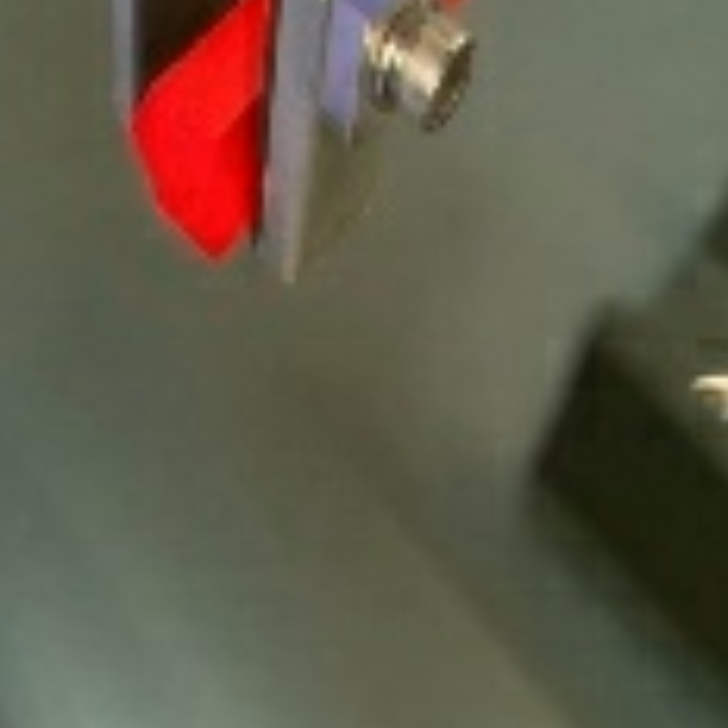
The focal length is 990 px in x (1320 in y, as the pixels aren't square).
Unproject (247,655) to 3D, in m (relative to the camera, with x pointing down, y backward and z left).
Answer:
(0.046, -0.208, 0.025)

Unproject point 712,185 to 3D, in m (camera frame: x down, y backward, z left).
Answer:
(-0.033, -0.262, -0.084)

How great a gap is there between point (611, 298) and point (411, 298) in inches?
1.85

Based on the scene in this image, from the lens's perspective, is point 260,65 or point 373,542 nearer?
point 260,65

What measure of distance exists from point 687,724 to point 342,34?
0.473ft

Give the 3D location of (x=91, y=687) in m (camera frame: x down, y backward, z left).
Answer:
(0.052, -0.202, 0.058)

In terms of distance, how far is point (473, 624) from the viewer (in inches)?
8.48

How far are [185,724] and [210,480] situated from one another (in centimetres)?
4.2

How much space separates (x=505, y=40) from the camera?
10.82 inches

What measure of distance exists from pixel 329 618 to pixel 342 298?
0.060 meters

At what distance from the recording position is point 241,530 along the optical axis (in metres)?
0.218

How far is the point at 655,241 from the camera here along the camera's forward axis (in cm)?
25.4

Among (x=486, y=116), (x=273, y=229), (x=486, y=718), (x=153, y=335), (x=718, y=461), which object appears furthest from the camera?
(x=486, y=116)

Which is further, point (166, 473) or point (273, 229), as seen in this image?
point (166, 473)

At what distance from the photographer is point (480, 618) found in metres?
0.216

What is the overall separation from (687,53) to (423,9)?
0.183 meters

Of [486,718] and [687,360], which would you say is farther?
[687,360]

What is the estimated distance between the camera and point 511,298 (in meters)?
0.245

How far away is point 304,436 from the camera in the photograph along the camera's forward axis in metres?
0.228

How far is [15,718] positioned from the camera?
0.651 ft

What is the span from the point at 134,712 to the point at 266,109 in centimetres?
11.2

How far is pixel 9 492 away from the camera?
0.709ft

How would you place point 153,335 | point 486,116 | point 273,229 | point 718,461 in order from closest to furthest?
point 273,229 → point 718,461 → point 153,335 → point 486,116
